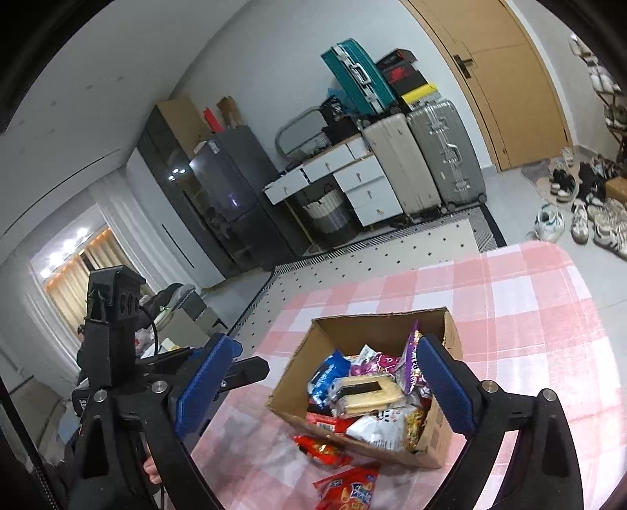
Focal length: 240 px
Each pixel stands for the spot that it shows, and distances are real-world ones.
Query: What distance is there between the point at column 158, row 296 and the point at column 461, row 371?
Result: About 210 cm.
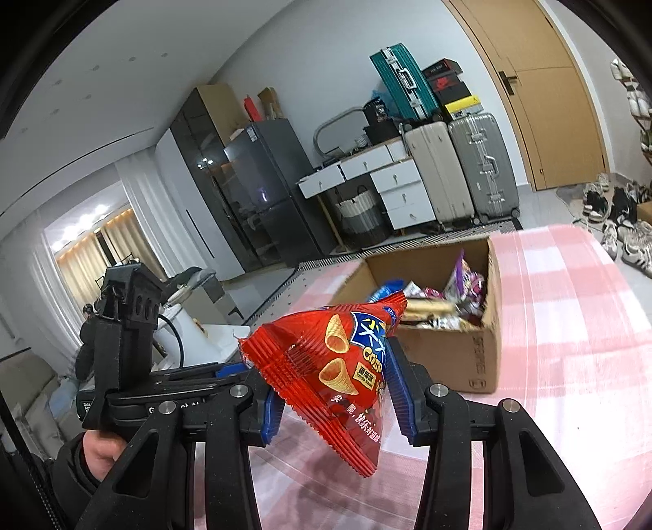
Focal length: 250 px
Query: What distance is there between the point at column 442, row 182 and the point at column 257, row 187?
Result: About 163 cm.
